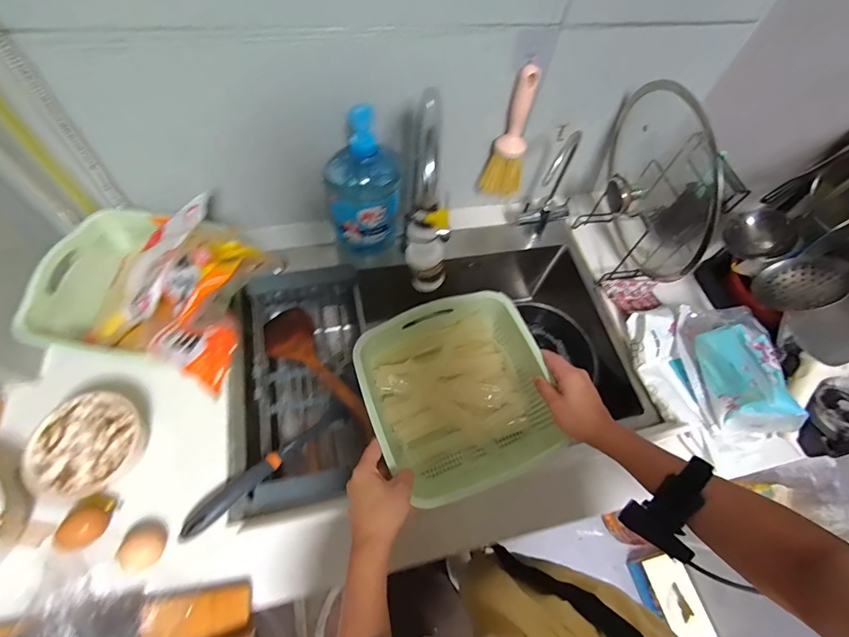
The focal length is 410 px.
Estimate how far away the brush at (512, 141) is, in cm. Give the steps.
Edge pixels: (538, 66), (488, 195)
Physical span across the line of sight ≈ 22.9 cm
Span in pixels = √((538 - 488)² + (195 - 66)²) = 138 px
Distance from the camera = focal length · physical span / span in pixels = 410 · 22.9 / 138 = 68.0 cm
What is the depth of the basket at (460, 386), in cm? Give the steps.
Edge pixels: (426, 302), (494, 486)
Physical span across the line of sight ≈ 27.1 cm
Span in pixels = √((494 - 426)² + (486 - 302)²) = 196 px
Distance from the camera = focal length · physical span / span in pixels = 410 · 27.1 / 196 = 56.7 cm
